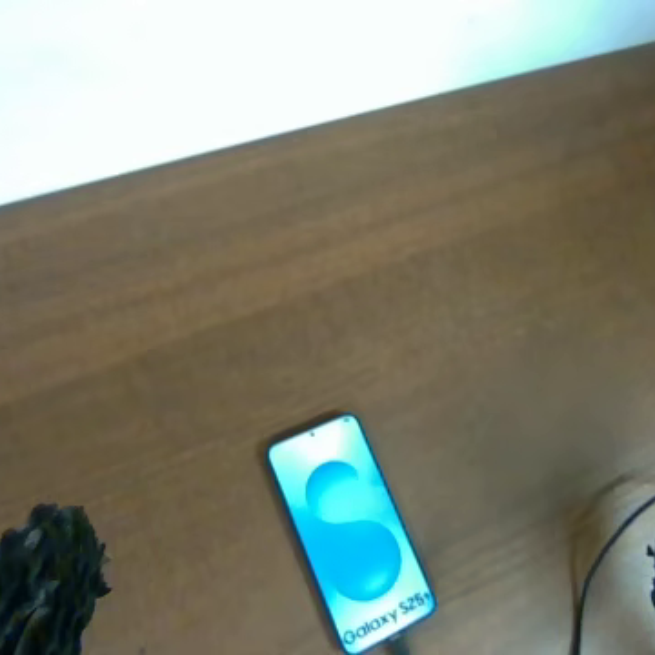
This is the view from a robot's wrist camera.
How big is the sideways gap from the hand to the phone, and which way? (in centimeters) A rough figure will do. Leave out the unit. Count right as positive. -3
Would the hand remain short of the phone following a 10 cm forward move along its axis? Yes.
